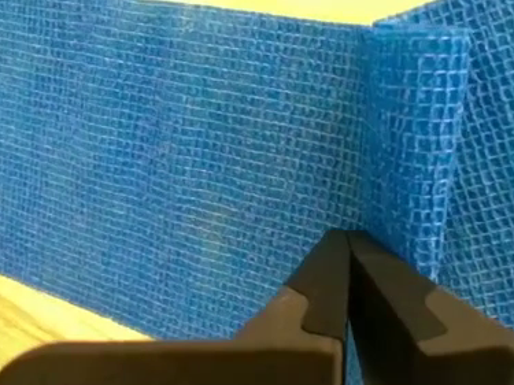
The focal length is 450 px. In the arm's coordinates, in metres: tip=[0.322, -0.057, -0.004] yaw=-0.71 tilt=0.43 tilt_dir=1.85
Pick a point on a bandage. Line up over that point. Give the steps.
Bandage: at (133, 170)
Going straight down, the gripper lands at: (353, 242)
Error right in the image ≈ -0.069 m
Error up in the image ≈ 0.016 m
Image right, in the arm's axes = (cos(yaw), sin(yaw)) = (cos(-0.71), sin(-0.71)) = (0.758, -0.652)
Image up, in the arm's axes = (-sin(yaw), cos(yaw)) = (0.652, 0.758)
Move = error right × image right + error up × image up = -0.069 × (0.758, -0.652) + 0.016 × (0.652, 0.758) = (-0.042, 0.057) m
New position = tip + move = (0.322, -0.057) + (-0.042, 0.057) = (0.280, 0.000) m
Length of the move = √((-0.042)² + 0.057²) = 0.071 m
Lined up before the move (within 0.02 m)? 0.071 ≥ 0.02, so no
